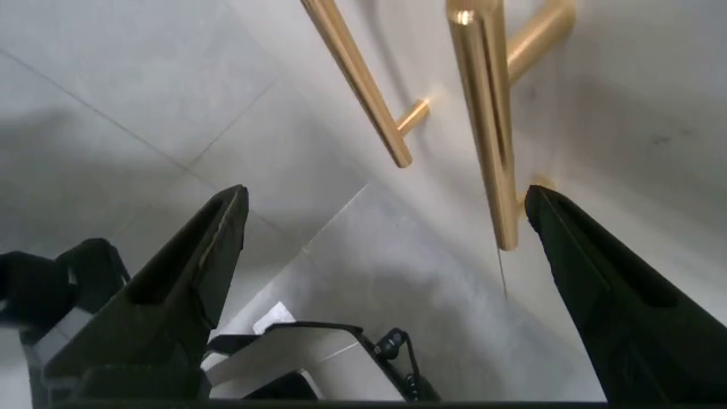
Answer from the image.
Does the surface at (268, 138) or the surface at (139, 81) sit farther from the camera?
the surface at (268, 138)
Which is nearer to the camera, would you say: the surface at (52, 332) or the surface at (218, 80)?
the surface at (52, 332)
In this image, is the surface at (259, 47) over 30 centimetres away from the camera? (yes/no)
yes
